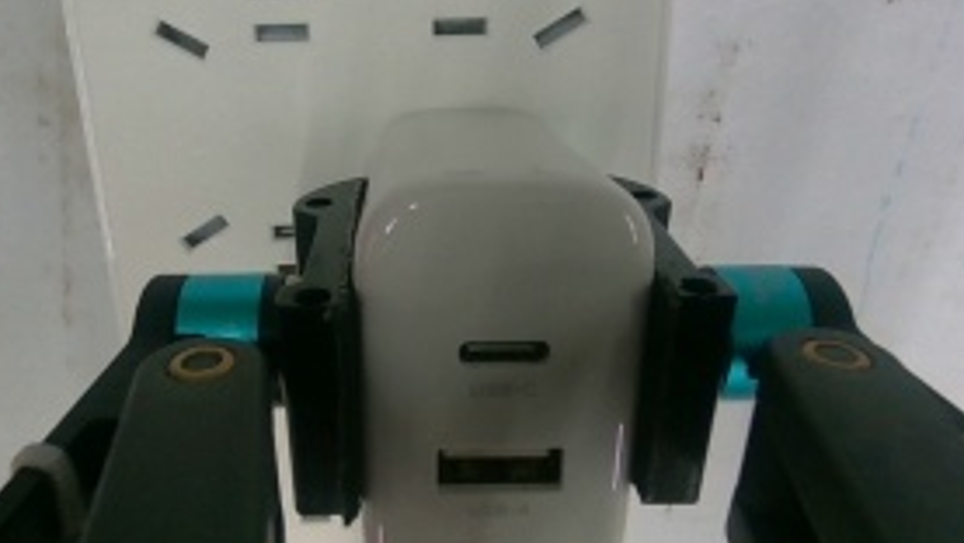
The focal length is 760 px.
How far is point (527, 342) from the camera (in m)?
0.086
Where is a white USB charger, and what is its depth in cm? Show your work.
Location: (506, 374)
Endpoints: (367, 360), (638, 360)
Size in pixels = 638 - 367 = 271 px
Real size ≈ 3.1 cm
Distance = focal length · real size / size in pixels = 760 · 3.1 / 271 = 8.7 cm
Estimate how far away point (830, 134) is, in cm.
14.2
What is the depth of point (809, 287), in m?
0.090
